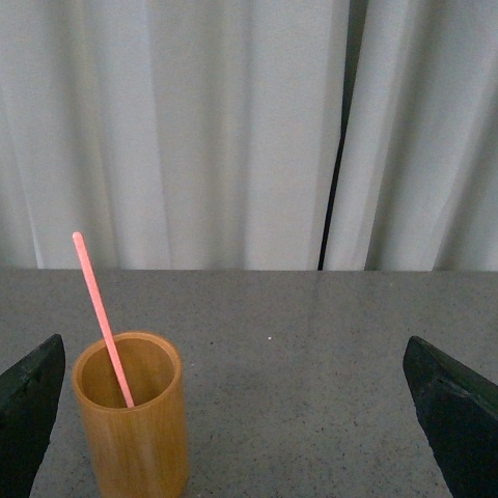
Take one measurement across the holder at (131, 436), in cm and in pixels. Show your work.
Real size ≈ 6.8 cm
Edge pixels: (82, 419), (183, 412)
Size in pixels = sqrt((183 - 82)^2 + (419 - 412)^2) = 101 px
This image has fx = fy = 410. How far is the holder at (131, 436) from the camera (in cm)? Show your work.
Depth = focal length * real size / size in pixels = 410 * 6.8 / 101 = 27.6 cm
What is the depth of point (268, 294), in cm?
58.7
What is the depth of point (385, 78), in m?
0.489
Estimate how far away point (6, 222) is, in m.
0.668
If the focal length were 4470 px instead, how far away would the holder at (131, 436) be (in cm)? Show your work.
Depth = focal length * real size / size in pixels = 4470 * 6.8 / 101 = 301.0 cm
